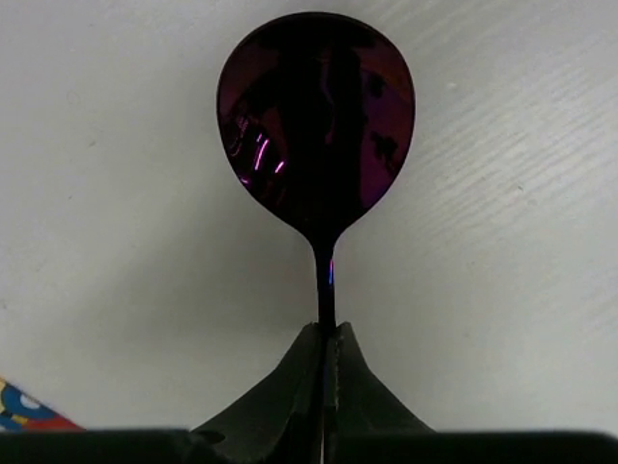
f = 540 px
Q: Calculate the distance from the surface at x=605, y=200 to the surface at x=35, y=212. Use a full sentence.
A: The surface at x=35, y=212 lies at a distance from the surface at x=605, y=200 of about 5.9 inches.
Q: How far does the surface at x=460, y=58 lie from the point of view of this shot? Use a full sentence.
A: The distance from the camera to the surface at x=460, y=58 is 4.9 inches.
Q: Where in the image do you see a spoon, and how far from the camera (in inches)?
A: x=316, y=112, 4.5 inches
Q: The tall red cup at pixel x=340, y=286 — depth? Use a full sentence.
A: I can't spot any tall red cup.
